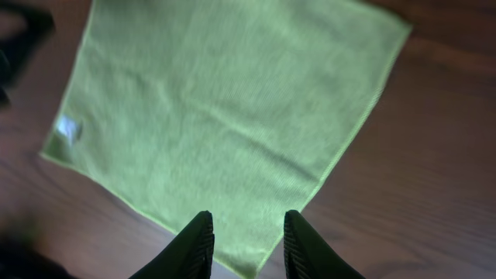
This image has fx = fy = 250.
In the plane normal to the approach direction, the tool must move to align with the cloth at [225, 89] by 22 mm to the left and 11 mm up.
The sideways correction needed to align the end effector with the small white tag at [67, 127] is 218 mm to the left.
The small white tag at [67, 127] sits 304 mm from the camera.
Along the gripper's pointing direction, the cloth at [225, 89] lies ahead of the fingertips by 179 mm.
